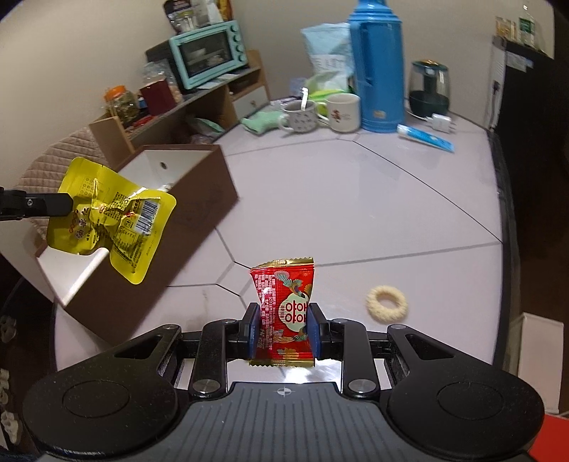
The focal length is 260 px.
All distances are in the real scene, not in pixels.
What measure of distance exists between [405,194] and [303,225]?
190mm

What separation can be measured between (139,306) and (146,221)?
20.1cm

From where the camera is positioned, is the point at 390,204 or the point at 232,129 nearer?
the point at 390,204

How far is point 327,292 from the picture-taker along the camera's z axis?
0.33m

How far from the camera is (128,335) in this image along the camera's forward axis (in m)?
0.33

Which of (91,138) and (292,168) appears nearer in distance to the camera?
(292,168)

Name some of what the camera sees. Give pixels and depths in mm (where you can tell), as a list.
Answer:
- box (199, 199): 399 mm
- red packet (285, 313): 140 mm
- cream ring (387, 304)

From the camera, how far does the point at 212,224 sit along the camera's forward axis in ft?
1.45

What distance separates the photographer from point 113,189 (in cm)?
18.9

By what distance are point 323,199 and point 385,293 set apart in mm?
212

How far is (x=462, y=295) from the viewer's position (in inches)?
11.29

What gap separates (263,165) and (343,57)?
43.5 cm

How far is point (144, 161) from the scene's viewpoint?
0.52 metres

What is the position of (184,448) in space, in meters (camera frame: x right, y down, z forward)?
(-0.018, 0.038, 0.036)

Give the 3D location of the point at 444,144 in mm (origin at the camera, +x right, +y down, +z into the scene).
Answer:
(371, -235, 499)

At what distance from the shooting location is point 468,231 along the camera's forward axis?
1.142 ft

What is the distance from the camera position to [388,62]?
0.44m

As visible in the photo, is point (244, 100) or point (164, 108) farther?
point (244, 100)
